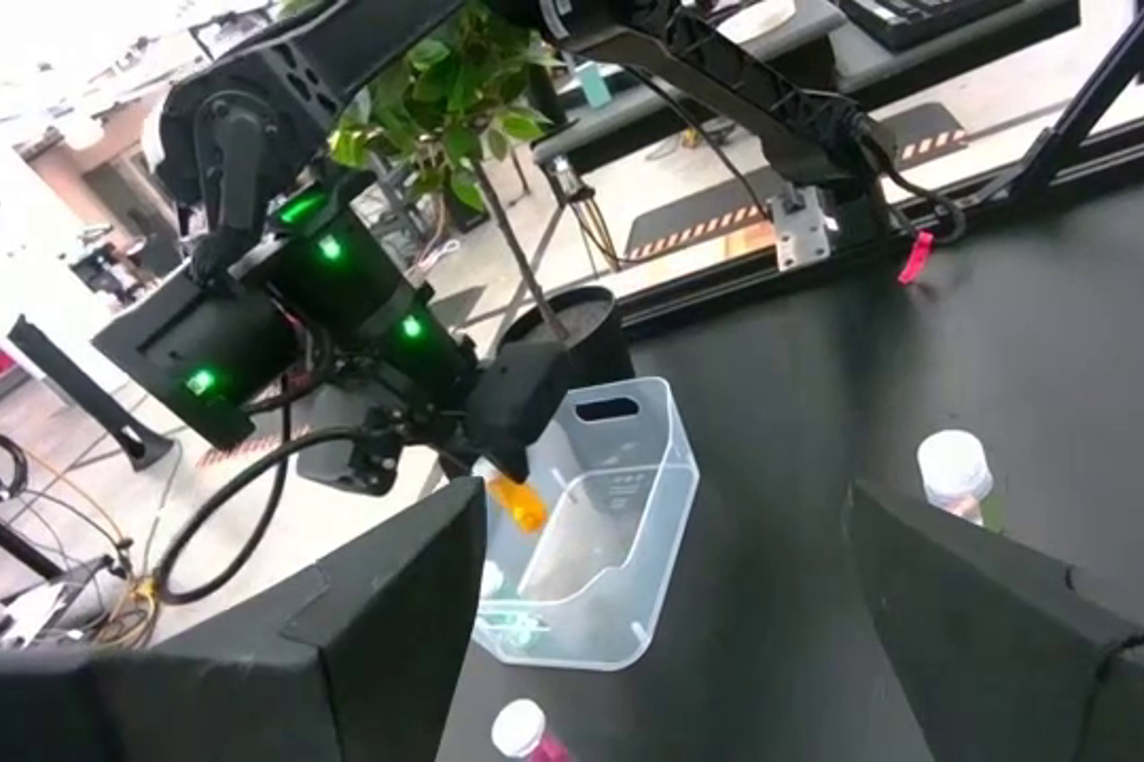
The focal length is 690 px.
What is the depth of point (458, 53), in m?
0.432
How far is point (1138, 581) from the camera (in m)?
0.327
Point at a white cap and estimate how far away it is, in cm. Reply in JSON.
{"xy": [952, 462], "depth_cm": 35.8}
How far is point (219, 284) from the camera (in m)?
0.306
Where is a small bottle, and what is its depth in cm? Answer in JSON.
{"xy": [520, 498], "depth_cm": 46.0}
